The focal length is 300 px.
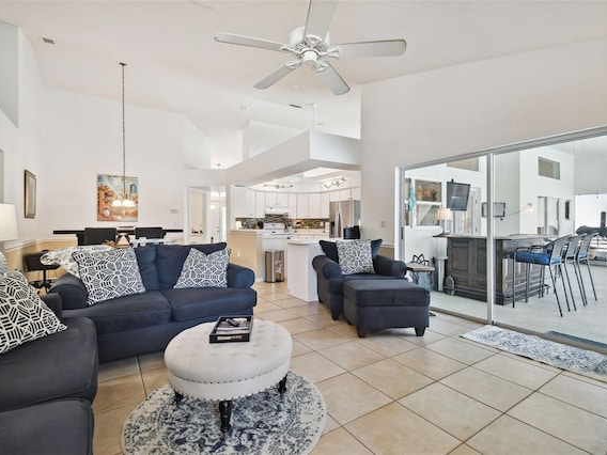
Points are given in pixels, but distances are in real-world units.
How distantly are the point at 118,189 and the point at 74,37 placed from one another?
3370mm

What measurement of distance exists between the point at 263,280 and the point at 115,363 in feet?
12.0

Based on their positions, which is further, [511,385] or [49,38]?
[49,38]

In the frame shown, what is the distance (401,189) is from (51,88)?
23.8 ft

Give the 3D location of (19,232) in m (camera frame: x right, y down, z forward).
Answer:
(-3.96, 0.07, 4.23)

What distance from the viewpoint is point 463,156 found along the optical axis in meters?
3.80

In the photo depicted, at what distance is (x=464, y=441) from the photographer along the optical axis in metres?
1.67

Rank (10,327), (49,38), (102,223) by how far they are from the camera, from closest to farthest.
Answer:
1. (10,327)
2. (49,38)
3. (102,223)

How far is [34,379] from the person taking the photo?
1.44 metres

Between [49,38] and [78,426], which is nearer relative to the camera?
[78,426]

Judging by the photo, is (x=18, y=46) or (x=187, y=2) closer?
(x=187, y=2)

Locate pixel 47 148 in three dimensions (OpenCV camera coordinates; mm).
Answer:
(-5257, -1614, 6217)

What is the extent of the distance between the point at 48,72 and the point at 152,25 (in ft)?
11.5

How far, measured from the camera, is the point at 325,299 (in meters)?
4.02

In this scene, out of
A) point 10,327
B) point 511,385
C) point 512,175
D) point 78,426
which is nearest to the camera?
point 78,426

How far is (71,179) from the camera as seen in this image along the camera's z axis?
21.2 feet

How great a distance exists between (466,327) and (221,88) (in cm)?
547

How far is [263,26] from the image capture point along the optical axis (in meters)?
3.49

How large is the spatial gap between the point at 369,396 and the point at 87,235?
531 cm

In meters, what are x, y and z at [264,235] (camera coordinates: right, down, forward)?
(-0.81, 0.17, 6.25)

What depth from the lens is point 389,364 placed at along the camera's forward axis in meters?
2.56

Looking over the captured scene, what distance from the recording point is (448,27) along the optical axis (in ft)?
10.1

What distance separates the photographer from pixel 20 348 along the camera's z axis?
5.54ft
